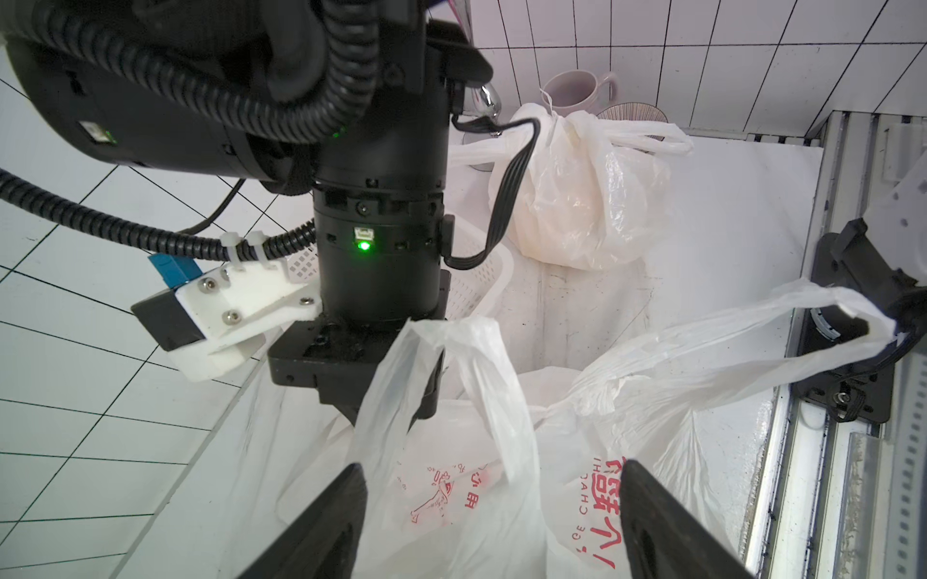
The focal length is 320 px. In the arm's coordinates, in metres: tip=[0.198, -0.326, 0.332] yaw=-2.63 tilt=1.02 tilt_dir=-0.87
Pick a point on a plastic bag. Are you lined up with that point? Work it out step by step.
Plastic bag: at (587, 203)
Going straight down, the gripper lands at: (562, 485)
Error right in the picture: about 0.069 m
Error up in the picture: about 0.258 m
Picture right, in the arm's axes = (cos(yaw), sin(yaw)) = (cos(-2.63), sin(-2.63)) = (-0.872, -0.490)
Picture up, in the arm's axes = (-sin(yaw), cos(yaw)) = (0.490, -0.872)
Move = error right * picture right + error up * picture up = 0.069 * (-0.872, -0.490) + 0.258 * (0.490, -0.872) = (0.066, -0.259) m
Target = tip + move = (0.198, -0.326) + (0.066, -0.259) = (0.264, -0.585) m
Distance to move = sqrt(0.066^2 + (-0.259)^2) = 0.267 m
Lined up (within 0.02 m)? 0.267 >= 0.02, so no
